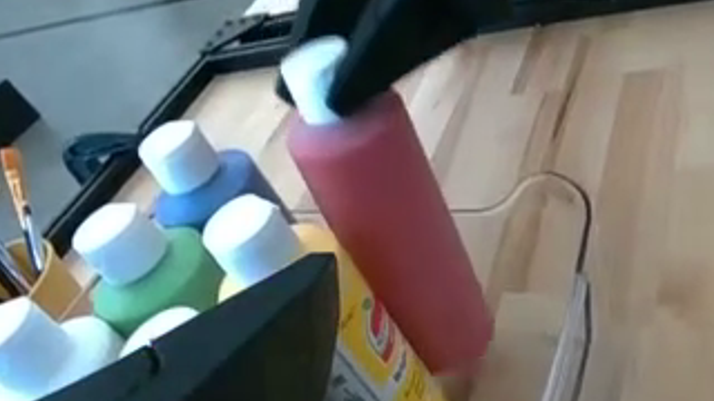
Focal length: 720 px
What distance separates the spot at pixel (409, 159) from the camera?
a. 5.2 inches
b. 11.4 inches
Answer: b. 11.4 inches
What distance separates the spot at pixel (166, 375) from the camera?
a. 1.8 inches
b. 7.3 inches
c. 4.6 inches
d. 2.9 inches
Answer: d. 2.9 inches
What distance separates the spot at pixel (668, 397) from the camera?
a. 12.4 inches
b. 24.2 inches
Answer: a. 12.4 inches
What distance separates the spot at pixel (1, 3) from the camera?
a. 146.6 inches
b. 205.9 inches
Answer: b. 205.9 inches
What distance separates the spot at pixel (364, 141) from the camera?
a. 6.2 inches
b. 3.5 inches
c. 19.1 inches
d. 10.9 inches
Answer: d. 10.9 inches
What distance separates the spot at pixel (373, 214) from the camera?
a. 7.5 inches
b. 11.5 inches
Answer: b. 11.5 inches
